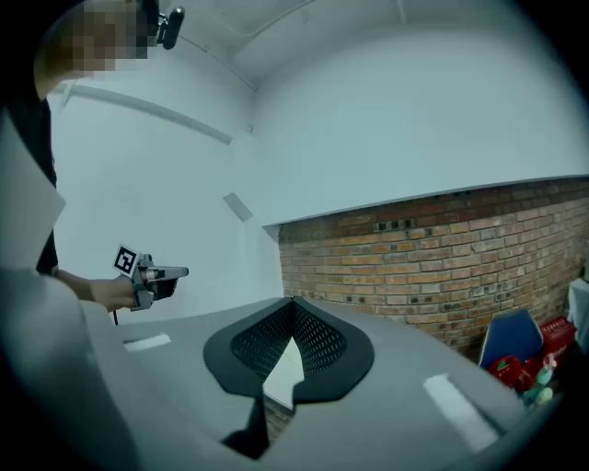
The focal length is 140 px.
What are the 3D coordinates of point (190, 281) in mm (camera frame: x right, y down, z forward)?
(-605, 290, 660)

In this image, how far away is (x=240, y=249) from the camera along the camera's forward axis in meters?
0.94

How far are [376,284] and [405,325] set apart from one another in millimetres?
299

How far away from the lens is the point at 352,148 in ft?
2.01

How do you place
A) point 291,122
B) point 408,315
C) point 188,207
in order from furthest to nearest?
point 291,122, point 188,207, point 408,315

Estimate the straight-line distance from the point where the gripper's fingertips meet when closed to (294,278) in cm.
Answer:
92.6

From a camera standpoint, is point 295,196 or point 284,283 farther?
point 284,283

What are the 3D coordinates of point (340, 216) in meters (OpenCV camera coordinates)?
(0.275, -0.085, 0.808)

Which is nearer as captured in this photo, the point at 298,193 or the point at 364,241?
the point at 364,241

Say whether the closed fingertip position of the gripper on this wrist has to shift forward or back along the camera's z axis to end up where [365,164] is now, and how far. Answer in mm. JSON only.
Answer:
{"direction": "forward", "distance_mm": 476}

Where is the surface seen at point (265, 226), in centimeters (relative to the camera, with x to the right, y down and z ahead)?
(-21.7, -2.9, 99.7)

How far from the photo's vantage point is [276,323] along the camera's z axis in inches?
3.38

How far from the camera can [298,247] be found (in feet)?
3.20

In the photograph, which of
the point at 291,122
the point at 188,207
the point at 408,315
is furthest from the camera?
the point at 291,122

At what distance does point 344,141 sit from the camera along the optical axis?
0.64 meters

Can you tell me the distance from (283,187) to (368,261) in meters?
0.68

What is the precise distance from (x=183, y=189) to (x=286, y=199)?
652mm

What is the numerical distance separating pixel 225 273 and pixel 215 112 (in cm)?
123.4

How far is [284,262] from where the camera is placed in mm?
1043

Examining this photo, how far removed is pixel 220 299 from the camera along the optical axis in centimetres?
76.5

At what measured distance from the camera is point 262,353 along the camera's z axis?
0.234ft

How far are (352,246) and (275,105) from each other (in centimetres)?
127.5

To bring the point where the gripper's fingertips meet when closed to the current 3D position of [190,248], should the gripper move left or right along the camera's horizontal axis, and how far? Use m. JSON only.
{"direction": "left", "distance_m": 0.607}

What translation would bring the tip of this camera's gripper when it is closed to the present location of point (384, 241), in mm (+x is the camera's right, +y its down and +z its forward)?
(482, 5, 559)

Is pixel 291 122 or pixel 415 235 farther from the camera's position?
pixel 291 122

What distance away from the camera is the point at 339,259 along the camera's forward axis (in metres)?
0.81

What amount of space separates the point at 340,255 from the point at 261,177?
781 millimetres
